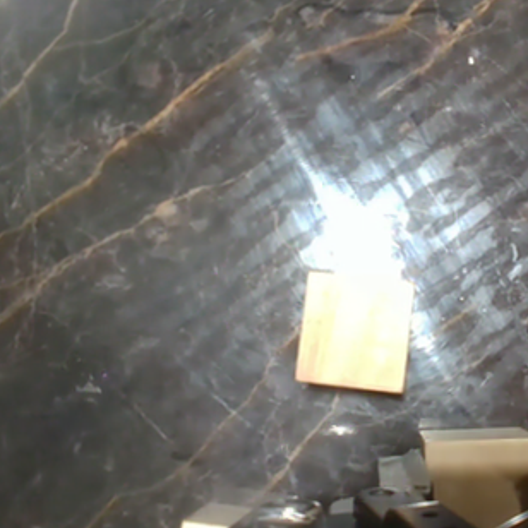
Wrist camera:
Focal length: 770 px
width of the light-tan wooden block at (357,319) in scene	2.8 cm
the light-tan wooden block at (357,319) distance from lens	20.6 cm
